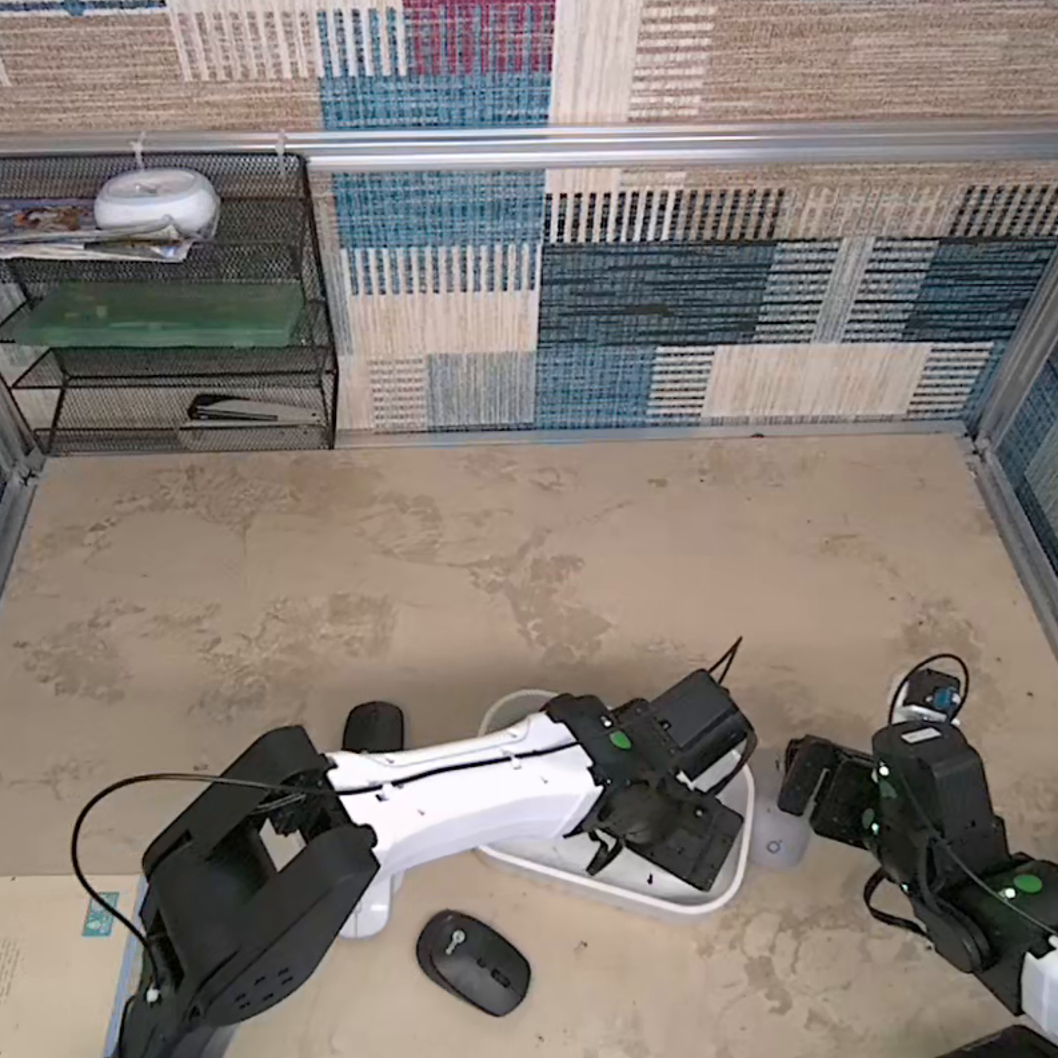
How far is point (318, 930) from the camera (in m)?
0.479
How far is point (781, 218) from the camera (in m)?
1.053
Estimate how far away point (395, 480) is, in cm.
119.9
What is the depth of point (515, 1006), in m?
0.823
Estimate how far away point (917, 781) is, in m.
0.655
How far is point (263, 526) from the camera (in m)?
1.155
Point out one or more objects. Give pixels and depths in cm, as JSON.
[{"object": "black Lecoo mouse", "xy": [462, 955], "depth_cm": 82.8}, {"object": "white round device on shelf", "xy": [182, 206], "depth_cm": 89.9}, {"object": "green mat on shelf", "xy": [95, 316], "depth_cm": 99.8}, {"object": "magazine on shelf", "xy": [48, 227], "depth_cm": 93.5}, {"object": "black wire shelf rack", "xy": [118, 306], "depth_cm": 99.8}]
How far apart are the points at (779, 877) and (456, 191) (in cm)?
71.8
